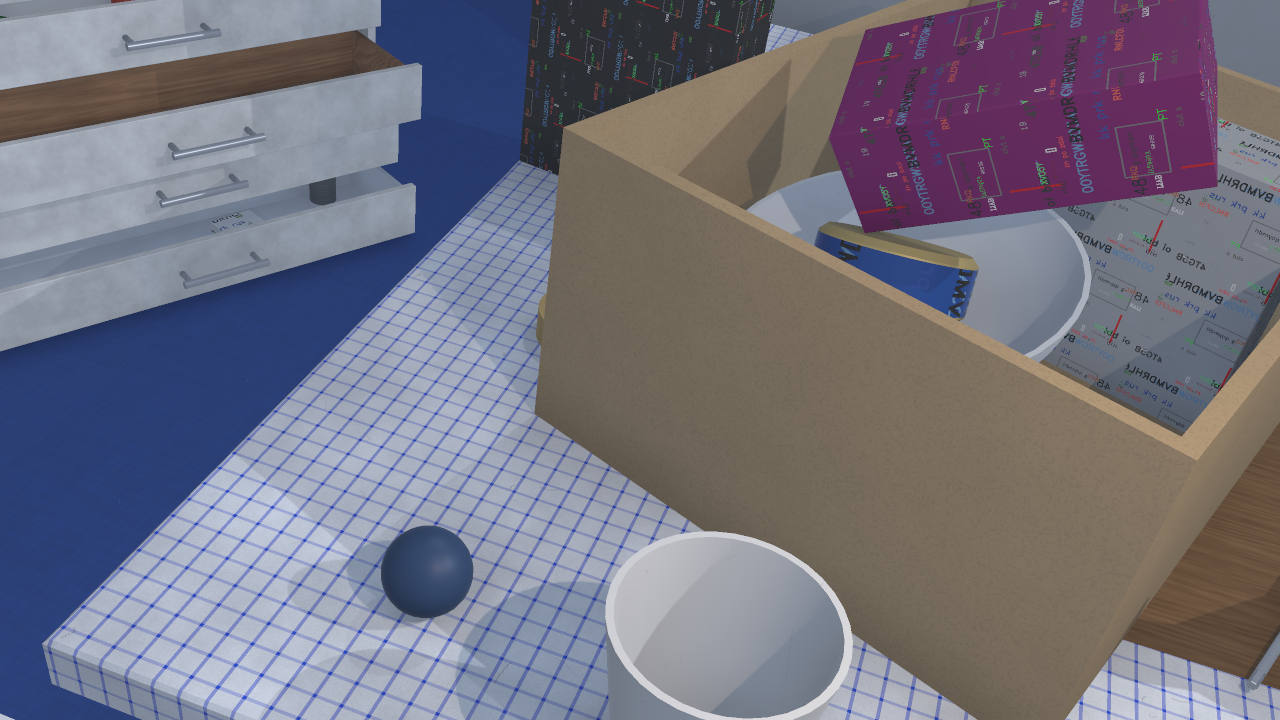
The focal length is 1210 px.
**Question:** How far would I have to move to get from the ball at (427, 571) to the box at (1028, 109) in a straight line?
A. 332 millimeters
B. 223 millimeters
C. 150 millimeters
**Answer:** A

**Question:** Depth to the box at (1028, 109), please.
A. 924 millimeters
B. 539 millimeters
**Answer:** B

**Question:** Distance of the ball at (427, 571) from the lens?
A. 916 millimeters
B. 506 millimeters
**Answer:** B

**Question:** Tell me the distance from the viewpoint to point (718, 275).
A. 353 millimeters
B. 524 millimeters
**Answer:** B

